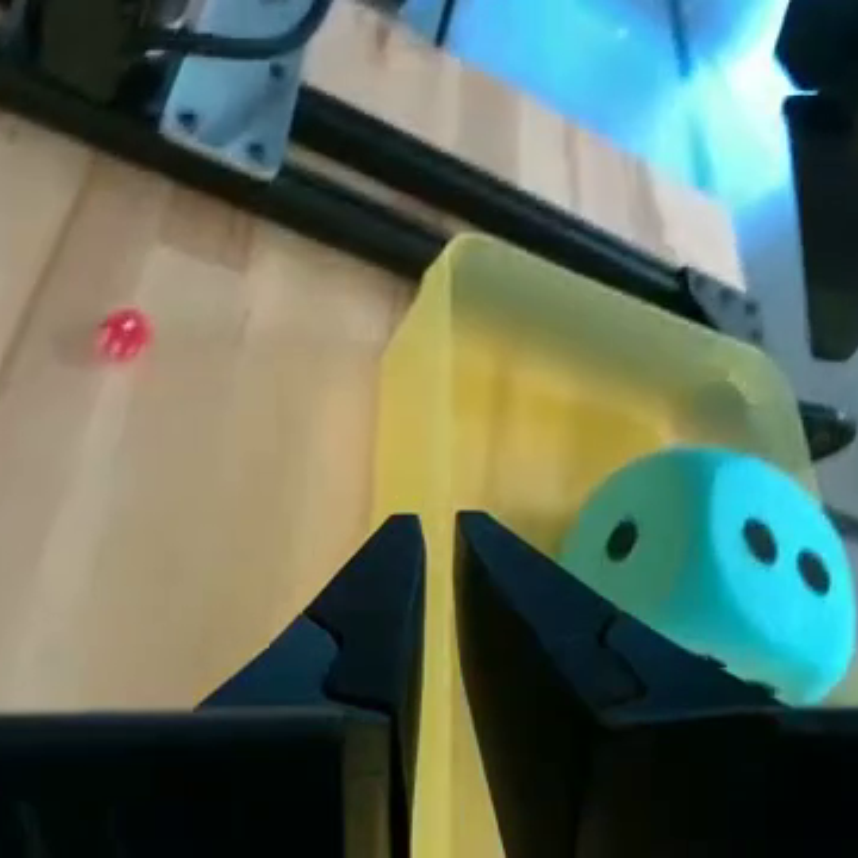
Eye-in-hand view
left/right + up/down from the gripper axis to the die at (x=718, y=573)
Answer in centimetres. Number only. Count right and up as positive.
[10.3, -8.2]

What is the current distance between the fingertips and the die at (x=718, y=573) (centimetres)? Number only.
18.4

